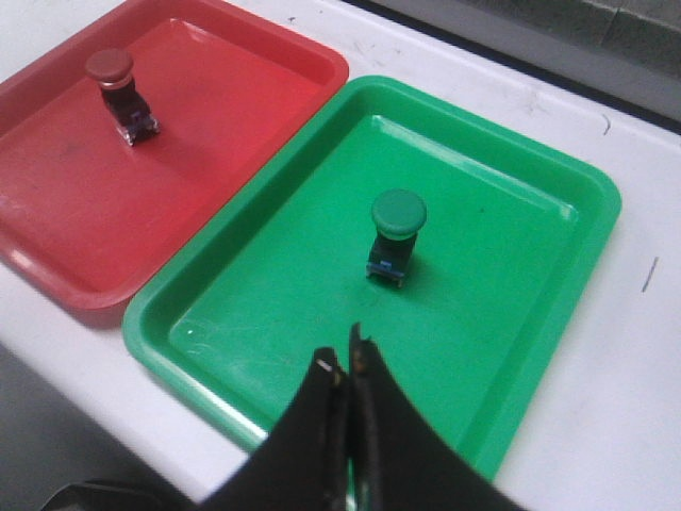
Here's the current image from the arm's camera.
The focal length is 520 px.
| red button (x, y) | (118, 91) |
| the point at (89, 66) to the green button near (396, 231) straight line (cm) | 28.4 |
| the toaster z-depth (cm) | Not visible |
